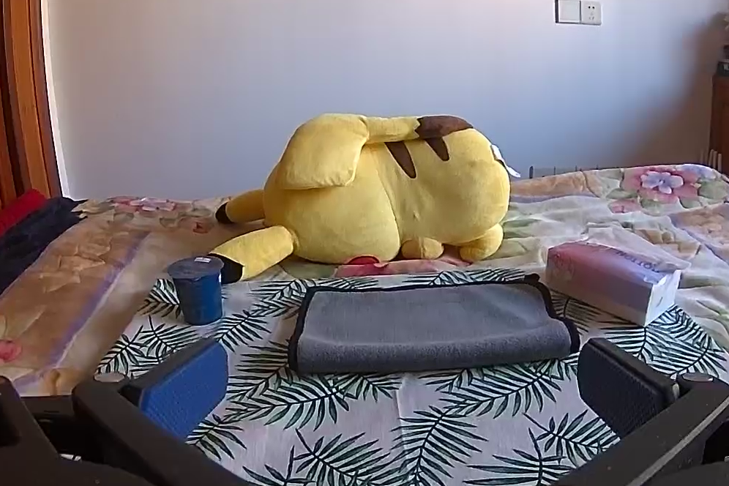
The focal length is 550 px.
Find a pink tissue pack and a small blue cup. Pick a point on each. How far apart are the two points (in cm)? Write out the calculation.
Pink tissue pack: pixel (614, 282), depth ~ 61.1 cm
Small blue cup: pixel (197, 289), depth ~ 59.4 cm
Difference in the image plane ~ 48.8 cm
Depth difference = 61.1 - 59.4 = 1.7 cm
Distance = sqrt(difference in the image plane**2 + depth difference**2) = sqrt(48.8**2 + 1.7**2) = 48.8 cm
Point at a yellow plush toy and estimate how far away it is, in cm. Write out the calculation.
Pixel: (394, 197)
Edge pixels: (355, 115), (365, 262)
Span in the image = sqrt((365 - 355)**2 + (262 - 115)**2) = 147 px
Real span ~ 22.6 cm
Distance = focal length * real span / span in the image = 550 * 22.6 / 147 = 84.6 cm
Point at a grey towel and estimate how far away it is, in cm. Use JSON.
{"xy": [431, 326], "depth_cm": 59.2}
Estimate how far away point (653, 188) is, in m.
1.097
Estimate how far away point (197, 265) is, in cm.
62.2
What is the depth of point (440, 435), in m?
0.433
